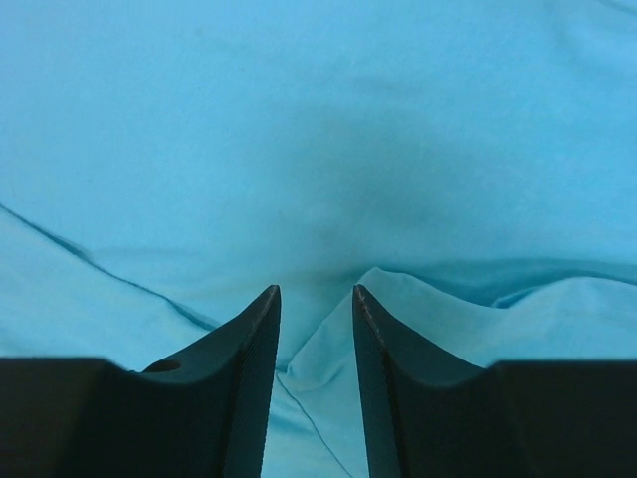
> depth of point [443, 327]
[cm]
About 18.5cm.
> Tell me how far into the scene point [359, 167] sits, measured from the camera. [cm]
About 18.8cm.
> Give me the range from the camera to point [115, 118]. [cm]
About 22.0cm.
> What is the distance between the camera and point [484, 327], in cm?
About 18.0cm.
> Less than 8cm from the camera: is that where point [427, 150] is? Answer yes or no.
No.
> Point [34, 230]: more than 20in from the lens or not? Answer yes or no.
No.
